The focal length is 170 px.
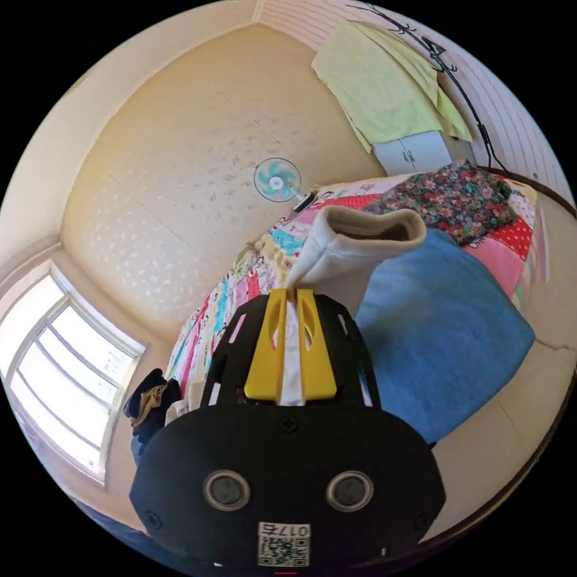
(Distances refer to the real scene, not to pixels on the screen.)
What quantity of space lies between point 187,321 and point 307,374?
7.424 feet

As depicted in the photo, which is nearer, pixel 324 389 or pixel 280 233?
pixel 324 389

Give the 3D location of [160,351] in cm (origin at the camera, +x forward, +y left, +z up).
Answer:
(177.5, 168.7, -73.6)

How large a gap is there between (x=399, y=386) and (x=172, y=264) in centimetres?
206.2

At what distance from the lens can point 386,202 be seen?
0.42m

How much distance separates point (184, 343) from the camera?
1.38 m

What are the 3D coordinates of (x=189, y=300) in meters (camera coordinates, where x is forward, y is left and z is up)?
(1.822, 1.191, -0.065)

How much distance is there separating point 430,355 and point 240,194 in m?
1.76

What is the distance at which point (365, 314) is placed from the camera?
32.3 centimetres

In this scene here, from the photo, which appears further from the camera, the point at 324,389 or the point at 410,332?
the point at 410,332

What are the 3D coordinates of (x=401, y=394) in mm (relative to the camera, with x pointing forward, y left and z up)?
(186, -164, -144)

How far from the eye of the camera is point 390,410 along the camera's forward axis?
0.601 feet

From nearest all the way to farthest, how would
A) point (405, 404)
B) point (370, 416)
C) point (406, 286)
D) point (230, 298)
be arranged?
point (370, 416) < point (405, 404) < point (406, 286) < point (230, 298)

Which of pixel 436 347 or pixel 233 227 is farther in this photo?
pixel 233 227

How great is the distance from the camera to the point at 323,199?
1030 mm

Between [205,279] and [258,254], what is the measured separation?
0.80 metres

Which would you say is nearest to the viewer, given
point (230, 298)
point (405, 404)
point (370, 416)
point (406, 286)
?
point (370, 416)

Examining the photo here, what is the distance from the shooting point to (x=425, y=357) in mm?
188

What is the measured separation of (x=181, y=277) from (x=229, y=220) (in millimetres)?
836

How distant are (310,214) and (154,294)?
1986 mm

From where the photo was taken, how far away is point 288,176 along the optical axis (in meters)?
1.15

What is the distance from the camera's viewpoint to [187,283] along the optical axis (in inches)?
67.97

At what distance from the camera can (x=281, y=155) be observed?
1.30 metres
